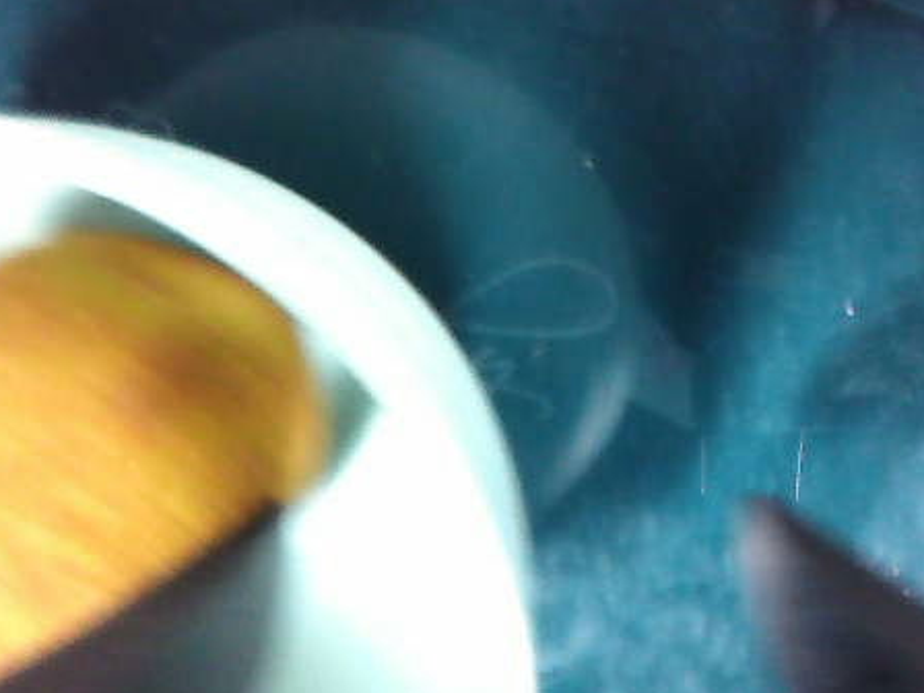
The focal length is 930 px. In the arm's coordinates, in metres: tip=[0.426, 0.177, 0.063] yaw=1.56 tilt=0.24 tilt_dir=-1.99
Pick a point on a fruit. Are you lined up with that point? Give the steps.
Fruit: at (60, 442)
Spot straight below the gripper: (526, 527)
Offset right in the picture ≈ -0.050 m
Offset up in the picture ≈ 0.016 m
Picture right, in the arm's axes = (cos(yaw), sin(yaw)) = (cos(1.56), sin(1.56)) = (0.011, 1.000)
Picture up, in the arm's axes = (-sin(yaw), cos(yaw)) = (-1.000, 0.011)
Move = offset right * picture right + offset up * picture up = -0.050 * (0.011, 1.000) + 0.016 * (-1.000, 0.011) = (-0.017, -0.050) m
Goal = tip + move = (0.426, 0.177) + (-0.017, -0.050) = (0.409, 0.127) m
Length of the move = sqrt((-0.017)^2 + (-0.050)^2) = 0.053 m
Lined up (within 0.02 m)? 0.053 >= 0.02, so no
